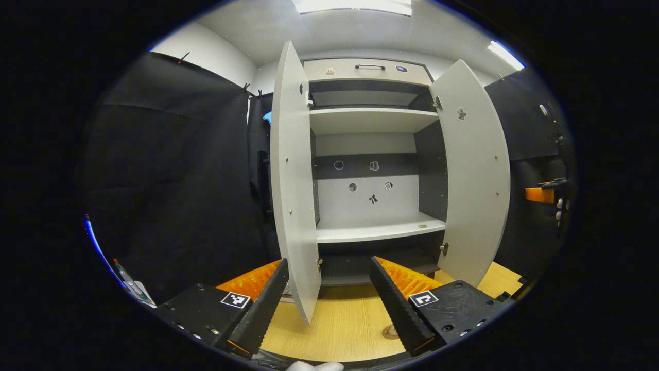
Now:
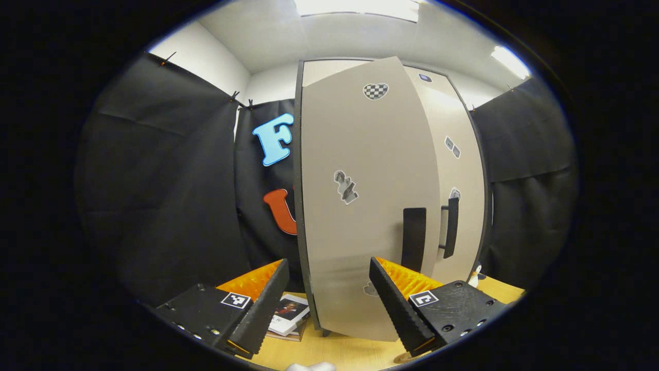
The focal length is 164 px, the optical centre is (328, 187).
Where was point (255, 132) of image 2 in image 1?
[265, 117]
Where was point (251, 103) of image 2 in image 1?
[260, 93]
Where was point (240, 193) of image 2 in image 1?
[252, 169]
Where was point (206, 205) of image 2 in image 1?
[223, 178]
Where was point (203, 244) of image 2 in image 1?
[218, 212]
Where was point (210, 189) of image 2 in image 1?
[227, 165]
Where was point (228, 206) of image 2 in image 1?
[242, 180]
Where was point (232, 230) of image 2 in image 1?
[245, 201]
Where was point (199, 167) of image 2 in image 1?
[218, 147]
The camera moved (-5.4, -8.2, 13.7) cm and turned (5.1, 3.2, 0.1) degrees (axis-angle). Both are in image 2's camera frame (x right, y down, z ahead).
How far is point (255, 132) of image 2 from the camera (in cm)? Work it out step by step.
Match in image 1: (265, 117)
Lens distortion: too large to triangulate
Depth: about 89.0 cm
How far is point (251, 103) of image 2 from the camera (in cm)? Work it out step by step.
Match in image 1: (260, 93)
Lens distortion: too large to triangulate
Depth: about 91.3 cm
